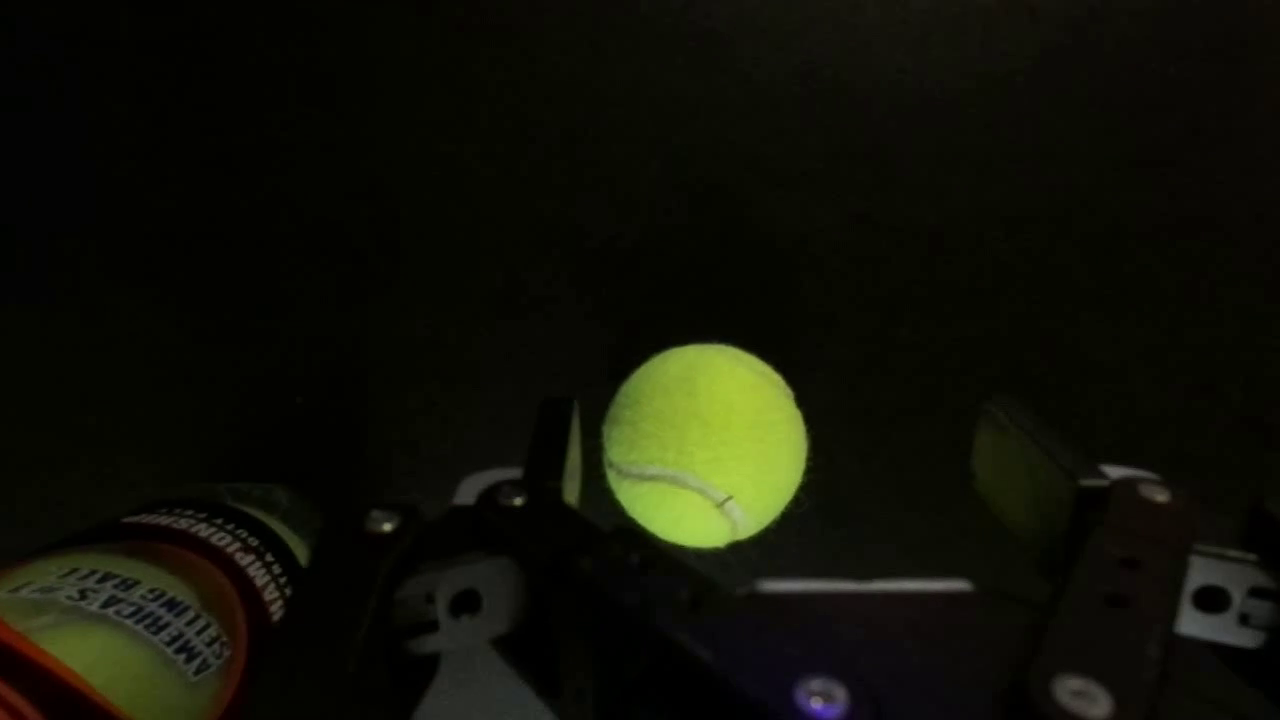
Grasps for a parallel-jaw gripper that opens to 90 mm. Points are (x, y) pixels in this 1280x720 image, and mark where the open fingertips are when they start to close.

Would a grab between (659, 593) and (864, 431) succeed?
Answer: No

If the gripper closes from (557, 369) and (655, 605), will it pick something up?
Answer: No

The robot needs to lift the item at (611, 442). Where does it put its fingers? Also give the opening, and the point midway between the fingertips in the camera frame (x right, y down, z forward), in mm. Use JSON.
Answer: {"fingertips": [[599, 523], [801, 354]], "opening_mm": 90, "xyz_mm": [19, 26, 249]}

